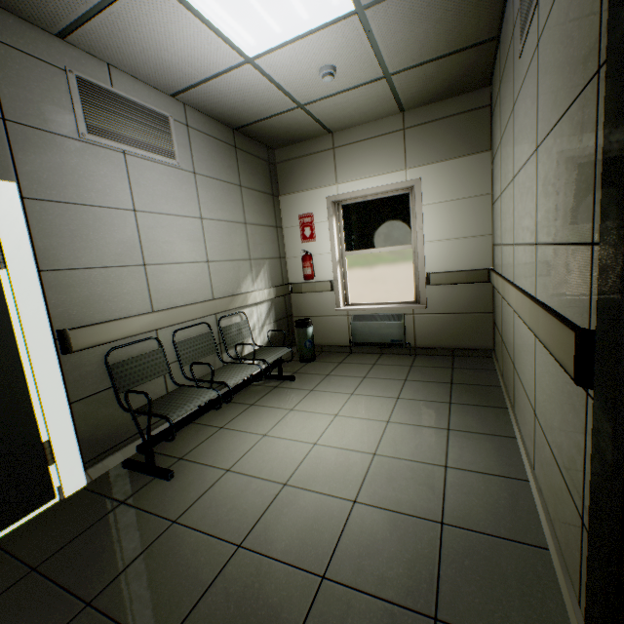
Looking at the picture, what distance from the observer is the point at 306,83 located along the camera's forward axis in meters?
3.19

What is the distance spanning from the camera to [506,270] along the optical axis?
111 inches

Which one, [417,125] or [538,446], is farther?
[417,125]

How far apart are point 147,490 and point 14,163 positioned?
2.40 metres

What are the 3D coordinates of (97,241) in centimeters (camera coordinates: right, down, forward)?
(-173, -57, 252)

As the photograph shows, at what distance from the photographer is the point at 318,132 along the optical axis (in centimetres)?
441

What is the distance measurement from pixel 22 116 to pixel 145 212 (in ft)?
3.21

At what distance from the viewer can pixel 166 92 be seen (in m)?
3.09

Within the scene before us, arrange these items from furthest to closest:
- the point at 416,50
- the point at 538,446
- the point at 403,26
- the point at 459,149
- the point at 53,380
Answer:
the point at 459,149
the point at 416,50
the point at 403,26
the point at 53,380
the point at 538,446

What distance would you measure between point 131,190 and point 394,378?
3.38 meters

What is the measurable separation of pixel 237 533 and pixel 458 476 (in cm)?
143

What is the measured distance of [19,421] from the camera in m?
2.03

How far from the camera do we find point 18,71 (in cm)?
209

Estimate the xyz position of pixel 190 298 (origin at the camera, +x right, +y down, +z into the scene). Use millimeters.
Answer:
(-1309, -142, 3363)

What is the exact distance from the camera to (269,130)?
13.7 feet

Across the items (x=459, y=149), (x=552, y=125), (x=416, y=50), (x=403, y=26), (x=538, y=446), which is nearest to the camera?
(x=552, y=125)

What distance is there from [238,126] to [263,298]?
226cm

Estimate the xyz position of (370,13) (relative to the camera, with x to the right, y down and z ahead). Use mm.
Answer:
(445, -2256, 2355)

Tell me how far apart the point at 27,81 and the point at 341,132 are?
11.4 ft

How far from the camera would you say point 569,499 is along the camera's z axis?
1.25 metres

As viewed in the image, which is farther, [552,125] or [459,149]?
[459,149]

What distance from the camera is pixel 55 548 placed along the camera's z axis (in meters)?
1.82

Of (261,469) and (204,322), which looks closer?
(261,469)
